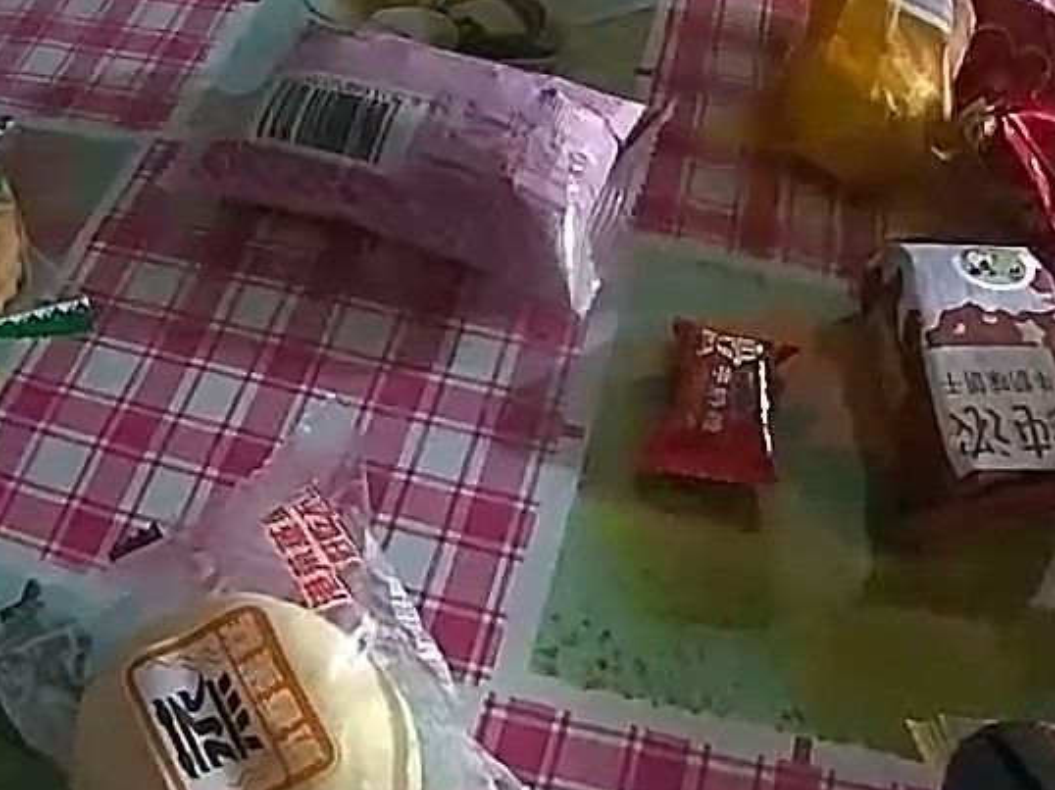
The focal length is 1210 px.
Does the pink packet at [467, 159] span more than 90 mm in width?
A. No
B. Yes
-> A.
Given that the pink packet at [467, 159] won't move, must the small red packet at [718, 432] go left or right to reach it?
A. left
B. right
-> A.
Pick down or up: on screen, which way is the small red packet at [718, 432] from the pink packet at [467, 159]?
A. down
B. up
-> A.
